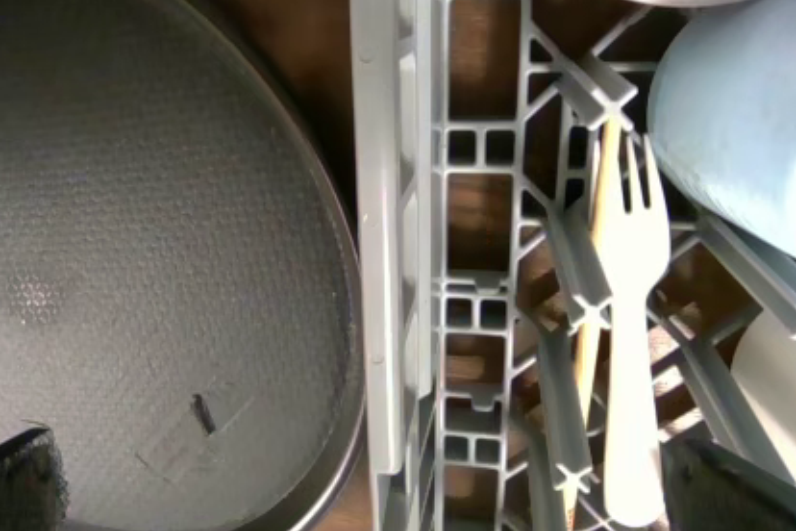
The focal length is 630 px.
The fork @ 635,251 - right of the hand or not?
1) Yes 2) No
1) Yes
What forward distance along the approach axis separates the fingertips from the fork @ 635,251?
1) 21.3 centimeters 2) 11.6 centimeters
2) 11.6 centimeters
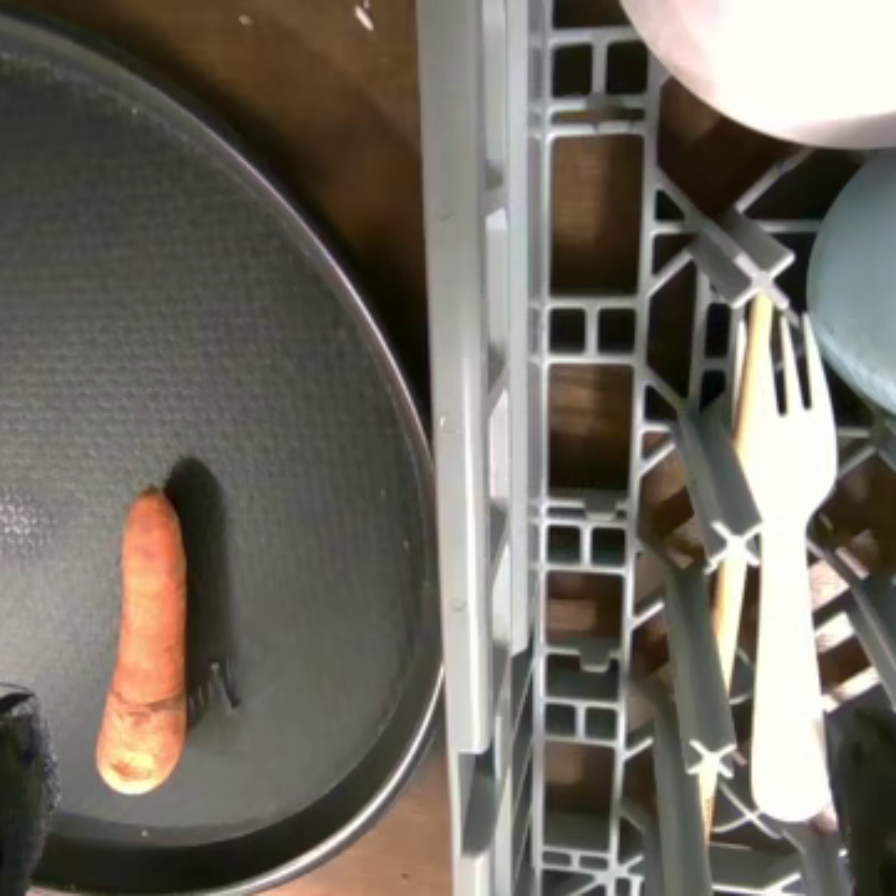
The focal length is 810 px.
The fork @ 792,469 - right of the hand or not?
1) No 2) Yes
2) Yes
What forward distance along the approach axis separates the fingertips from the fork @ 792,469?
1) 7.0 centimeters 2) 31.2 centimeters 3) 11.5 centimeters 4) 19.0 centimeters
3) 11.5 centimeters
